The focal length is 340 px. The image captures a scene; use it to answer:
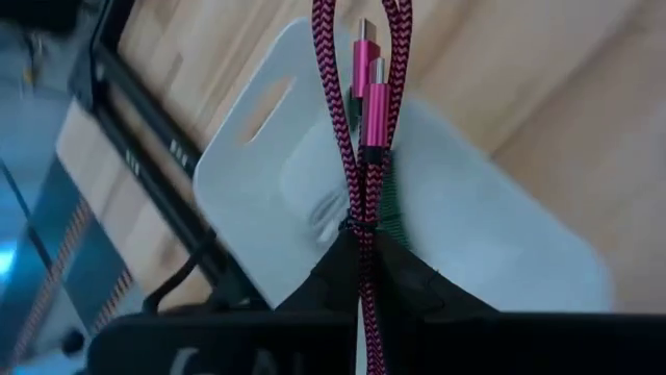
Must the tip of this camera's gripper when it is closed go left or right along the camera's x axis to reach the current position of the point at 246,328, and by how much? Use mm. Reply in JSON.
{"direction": "left", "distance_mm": 19}

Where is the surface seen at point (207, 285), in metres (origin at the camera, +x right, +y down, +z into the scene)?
(-0.127, 0.094, 0.332)

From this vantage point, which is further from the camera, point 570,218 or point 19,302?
point 19,302

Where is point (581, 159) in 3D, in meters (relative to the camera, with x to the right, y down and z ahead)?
(0.145, -0.018, 0.196)

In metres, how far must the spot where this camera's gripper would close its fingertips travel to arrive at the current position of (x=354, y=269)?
0.033

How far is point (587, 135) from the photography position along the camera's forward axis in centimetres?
19.4

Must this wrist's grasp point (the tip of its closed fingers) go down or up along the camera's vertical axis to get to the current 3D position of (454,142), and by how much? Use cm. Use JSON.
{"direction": "up", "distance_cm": 5.2}

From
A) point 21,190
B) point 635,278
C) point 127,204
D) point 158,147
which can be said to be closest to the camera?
point 635,278

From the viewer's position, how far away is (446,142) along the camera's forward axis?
8.95 inches

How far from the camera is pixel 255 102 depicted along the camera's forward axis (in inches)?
8.33

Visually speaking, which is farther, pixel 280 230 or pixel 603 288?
pixel 280 230

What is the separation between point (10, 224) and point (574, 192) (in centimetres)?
327.3

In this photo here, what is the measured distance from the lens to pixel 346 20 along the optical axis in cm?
25.5

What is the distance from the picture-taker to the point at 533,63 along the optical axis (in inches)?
8.02

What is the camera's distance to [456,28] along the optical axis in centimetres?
22.1

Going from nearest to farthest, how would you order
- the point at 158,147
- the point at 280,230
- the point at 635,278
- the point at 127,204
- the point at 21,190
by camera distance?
the point at 635,278 < the point at 280,230 < the point at 158,147 < the point at 127,204 < the point at 21,190

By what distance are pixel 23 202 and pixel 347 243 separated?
3032mm

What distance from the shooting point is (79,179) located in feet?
1.383

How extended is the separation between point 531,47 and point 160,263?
0.387m

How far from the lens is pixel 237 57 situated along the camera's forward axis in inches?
11.89

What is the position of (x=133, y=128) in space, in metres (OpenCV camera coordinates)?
(-0.221, -0.068, 0.366)

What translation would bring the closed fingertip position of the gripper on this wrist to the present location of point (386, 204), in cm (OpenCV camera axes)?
(2.6, -0.9, 13.0)

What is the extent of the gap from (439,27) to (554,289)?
0.184 metres

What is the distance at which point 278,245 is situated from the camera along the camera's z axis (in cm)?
24.7

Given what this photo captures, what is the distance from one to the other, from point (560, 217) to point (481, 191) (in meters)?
0.047

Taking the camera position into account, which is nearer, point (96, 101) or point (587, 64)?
point (587, 64)

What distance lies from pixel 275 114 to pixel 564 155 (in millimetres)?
185
